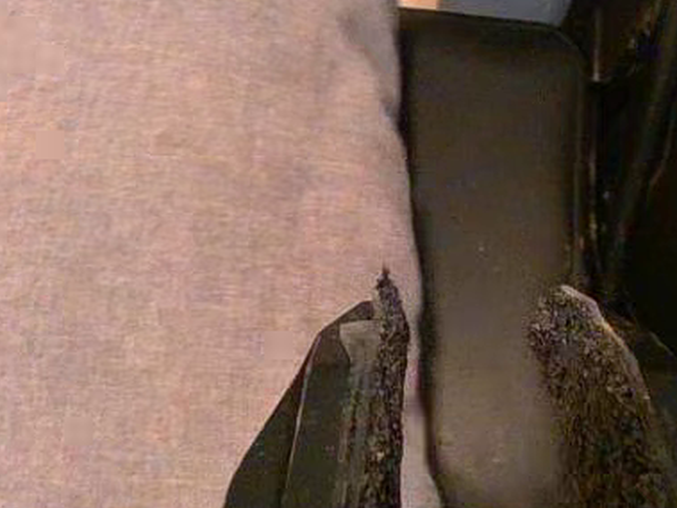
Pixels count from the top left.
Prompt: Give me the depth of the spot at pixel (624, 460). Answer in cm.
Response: roughly 7.8 cm

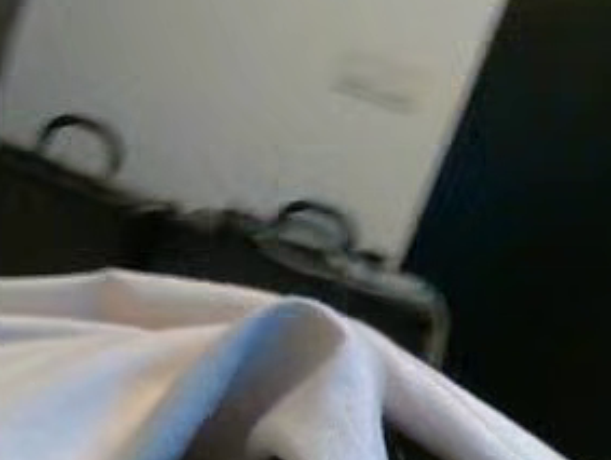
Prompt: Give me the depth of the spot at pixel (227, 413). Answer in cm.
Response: roughly 8.6 cm

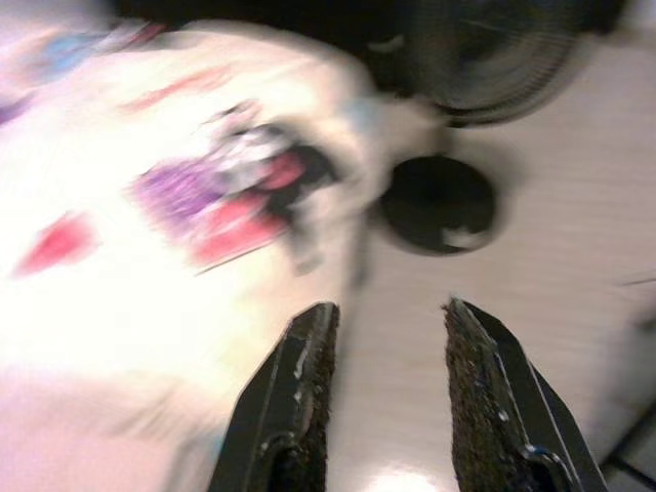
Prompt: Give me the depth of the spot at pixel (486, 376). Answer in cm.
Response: roughly 7.9 cm

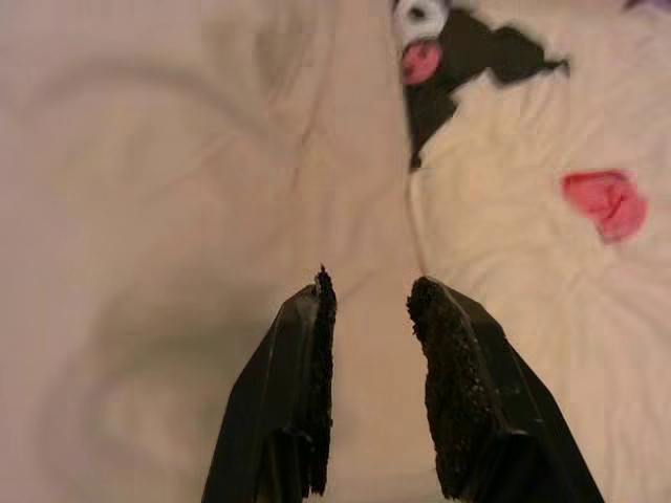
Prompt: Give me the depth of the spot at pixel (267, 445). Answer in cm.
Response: roughly 6.5 cm

